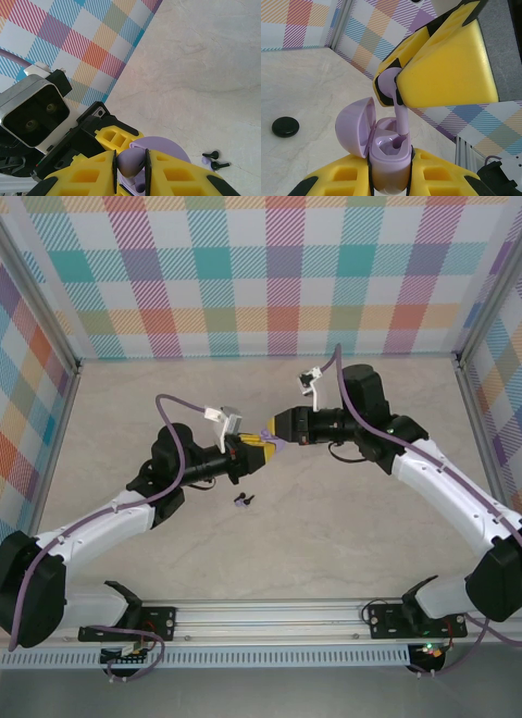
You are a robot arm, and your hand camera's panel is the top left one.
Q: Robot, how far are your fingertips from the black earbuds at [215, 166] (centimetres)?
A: I'd put it at 28.5 cm.
